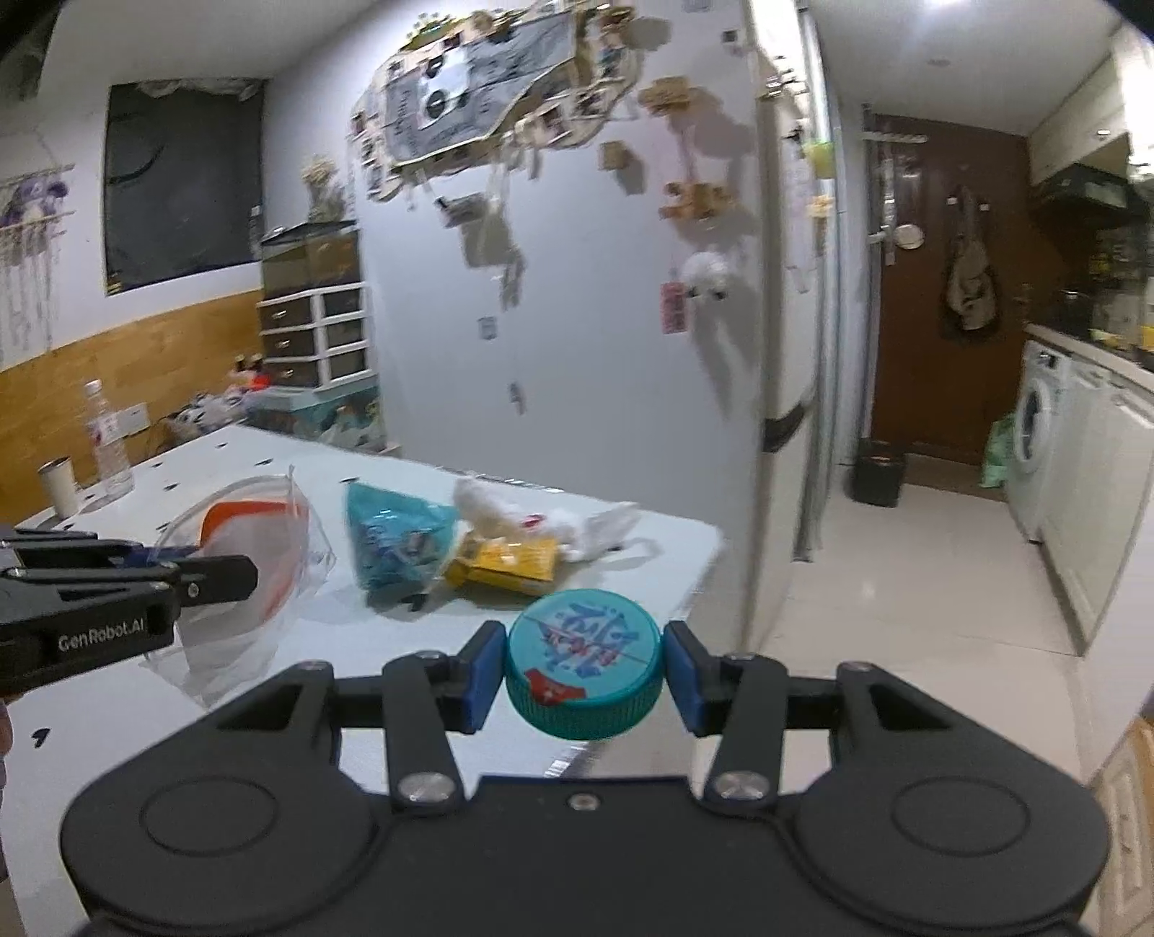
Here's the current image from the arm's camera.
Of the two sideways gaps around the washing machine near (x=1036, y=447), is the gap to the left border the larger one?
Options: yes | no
yes
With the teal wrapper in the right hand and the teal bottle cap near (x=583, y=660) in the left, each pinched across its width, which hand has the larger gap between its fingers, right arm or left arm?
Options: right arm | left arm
right arm
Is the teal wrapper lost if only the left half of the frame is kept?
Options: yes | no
no
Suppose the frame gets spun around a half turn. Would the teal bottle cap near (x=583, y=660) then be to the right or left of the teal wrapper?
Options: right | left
left
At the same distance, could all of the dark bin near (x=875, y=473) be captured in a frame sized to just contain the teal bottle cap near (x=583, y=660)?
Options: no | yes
no
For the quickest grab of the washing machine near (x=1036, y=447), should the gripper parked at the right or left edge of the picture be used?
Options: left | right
right
